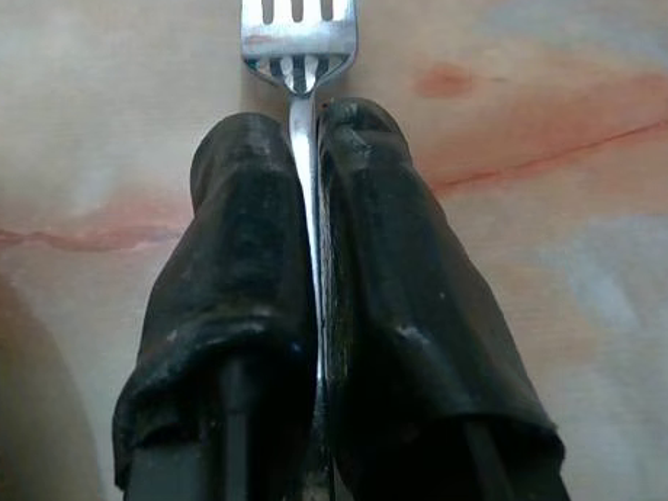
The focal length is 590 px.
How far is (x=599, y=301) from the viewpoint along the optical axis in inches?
4.45

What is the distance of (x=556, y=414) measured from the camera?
0.337 feet

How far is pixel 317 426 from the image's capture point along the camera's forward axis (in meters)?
0.079

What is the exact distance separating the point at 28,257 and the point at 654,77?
0.140 meters

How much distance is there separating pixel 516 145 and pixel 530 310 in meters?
0.037

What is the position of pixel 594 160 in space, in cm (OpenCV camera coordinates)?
(5.4, -1.9, 12.7)

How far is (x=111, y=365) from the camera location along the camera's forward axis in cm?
9.3

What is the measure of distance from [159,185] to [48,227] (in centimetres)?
2.1

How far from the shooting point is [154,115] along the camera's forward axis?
116mm

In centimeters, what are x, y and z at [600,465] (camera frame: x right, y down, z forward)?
(4.2, 3.4, 10.0)

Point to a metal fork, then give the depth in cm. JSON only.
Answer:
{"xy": [299, 38], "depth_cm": 12.2}

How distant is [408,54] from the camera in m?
0.132

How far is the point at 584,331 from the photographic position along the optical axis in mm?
110

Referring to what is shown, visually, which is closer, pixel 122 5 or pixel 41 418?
pixel 41 418

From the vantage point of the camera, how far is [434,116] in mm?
126

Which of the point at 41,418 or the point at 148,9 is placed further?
the point at 148,9

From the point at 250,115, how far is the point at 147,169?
0.023 meters

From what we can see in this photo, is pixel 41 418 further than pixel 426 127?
No
